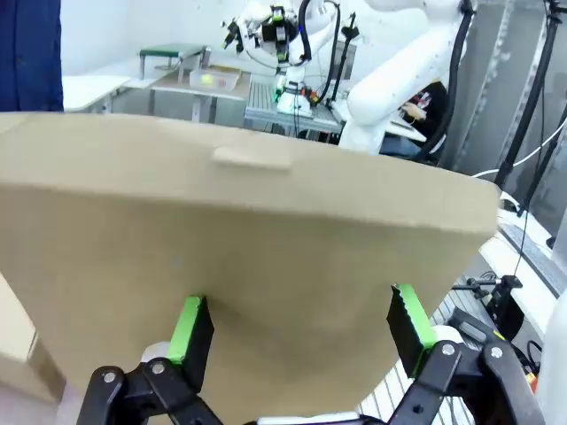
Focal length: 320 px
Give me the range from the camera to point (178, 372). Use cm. Close to 8.8 centimetres.
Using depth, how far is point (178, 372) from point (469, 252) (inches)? Roughly 5.2 inches in a straight line.
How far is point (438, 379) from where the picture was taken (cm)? 7.6 centimetres or so.
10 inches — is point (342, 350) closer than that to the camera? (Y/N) Y
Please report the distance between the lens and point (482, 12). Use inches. Its depth is about 96.1 inches.
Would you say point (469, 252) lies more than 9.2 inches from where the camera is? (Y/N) N
